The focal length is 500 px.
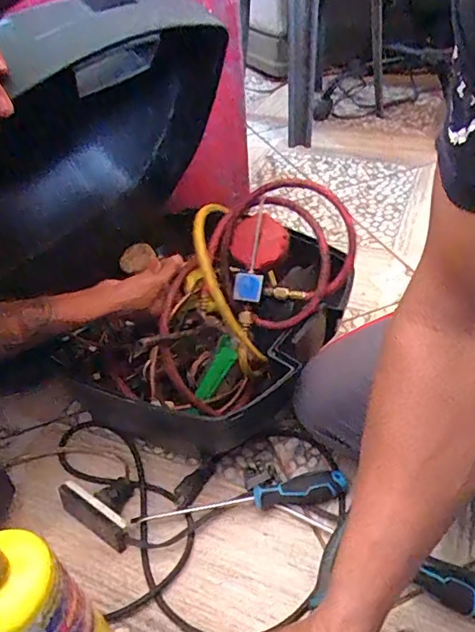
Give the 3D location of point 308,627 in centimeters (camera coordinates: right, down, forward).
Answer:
(5.3, 23.1, 36.5)

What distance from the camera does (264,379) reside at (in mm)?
685

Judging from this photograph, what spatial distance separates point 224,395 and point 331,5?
1.120 metres

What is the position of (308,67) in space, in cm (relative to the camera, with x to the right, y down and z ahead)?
(18.3, -64.4, 130.0)

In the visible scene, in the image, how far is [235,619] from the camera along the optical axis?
516 mm

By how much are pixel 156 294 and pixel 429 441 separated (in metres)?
0.352

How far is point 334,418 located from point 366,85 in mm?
1377

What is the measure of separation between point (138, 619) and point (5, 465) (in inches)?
10.80

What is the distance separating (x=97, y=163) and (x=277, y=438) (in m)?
0.527

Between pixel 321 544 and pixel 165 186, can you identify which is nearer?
pixel 321 544

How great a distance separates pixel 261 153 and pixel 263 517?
988mm

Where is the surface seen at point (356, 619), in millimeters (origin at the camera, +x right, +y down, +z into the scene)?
(85, 216, 352)

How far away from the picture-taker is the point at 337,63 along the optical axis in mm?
1427

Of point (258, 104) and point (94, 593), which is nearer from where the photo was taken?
point (94, 593)

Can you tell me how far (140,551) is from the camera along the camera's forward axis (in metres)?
0.568

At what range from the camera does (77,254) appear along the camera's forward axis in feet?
2.739

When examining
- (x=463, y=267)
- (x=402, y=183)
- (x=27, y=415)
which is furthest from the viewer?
(x=402, y=183)

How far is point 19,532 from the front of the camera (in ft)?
1.167

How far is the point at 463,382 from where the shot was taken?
33.7 cm

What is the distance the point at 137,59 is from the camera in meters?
0.483

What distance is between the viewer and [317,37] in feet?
4.209

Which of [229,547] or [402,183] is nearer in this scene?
[229,547]

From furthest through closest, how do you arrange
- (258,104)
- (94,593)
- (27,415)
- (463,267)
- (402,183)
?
(258,104) > (402,183) > (27,415) > (94,593) > (463,267)
